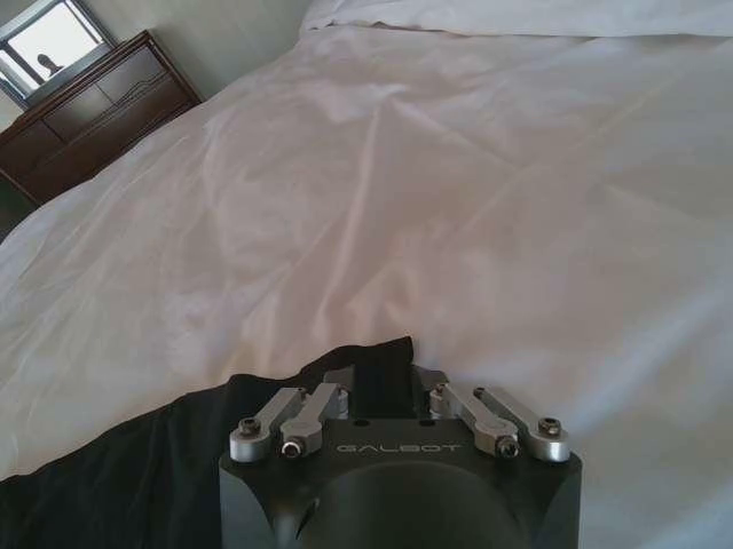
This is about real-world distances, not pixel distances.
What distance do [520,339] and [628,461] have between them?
66mm

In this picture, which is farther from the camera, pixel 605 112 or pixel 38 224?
pixel 38 224

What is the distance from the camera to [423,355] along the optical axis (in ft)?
0.74

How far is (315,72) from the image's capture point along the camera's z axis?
76.7cm

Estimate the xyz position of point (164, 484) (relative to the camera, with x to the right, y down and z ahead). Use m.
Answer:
(-0.119, 0.124, 0.268)

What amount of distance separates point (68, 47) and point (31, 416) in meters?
3.10

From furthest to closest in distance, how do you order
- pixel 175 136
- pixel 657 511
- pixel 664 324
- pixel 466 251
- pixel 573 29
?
1. pixel 175 136
2. pixel 573 29
3. pixel 466 251
4. pixel 664 324
5. pixel 657 511

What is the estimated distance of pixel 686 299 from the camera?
0.18 metres

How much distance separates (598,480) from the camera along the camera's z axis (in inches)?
6.05

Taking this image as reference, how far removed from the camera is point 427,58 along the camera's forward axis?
1.805 feet

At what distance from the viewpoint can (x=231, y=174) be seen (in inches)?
23.06

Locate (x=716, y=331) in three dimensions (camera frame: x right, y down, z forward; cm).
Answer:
(13.3, 2.0, 16.7)

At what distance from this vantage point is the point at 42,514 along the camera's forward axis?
0.29 m

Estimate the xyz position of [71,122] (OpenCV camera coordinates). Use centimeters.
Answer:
(-161.6, -87.0, 248.2)

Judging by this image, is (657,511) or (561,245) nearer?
(657,511)

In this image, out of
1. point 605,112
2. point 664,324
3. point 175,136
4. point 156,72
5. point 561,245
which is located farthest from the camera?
point 156,72

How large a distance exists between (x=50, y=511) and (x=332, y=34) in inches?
37.06

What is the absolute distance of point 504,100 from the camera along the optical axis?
0.38 m

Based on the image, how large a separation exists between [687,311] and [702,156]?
0.10 meters

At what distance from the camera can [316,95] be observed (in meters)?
0.65

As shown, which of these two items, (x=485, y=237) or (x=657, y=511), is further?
(x=485, y=237)

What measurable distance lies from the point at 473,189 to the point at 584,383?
178 mm

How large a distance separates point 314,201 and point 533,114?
0.21 meters
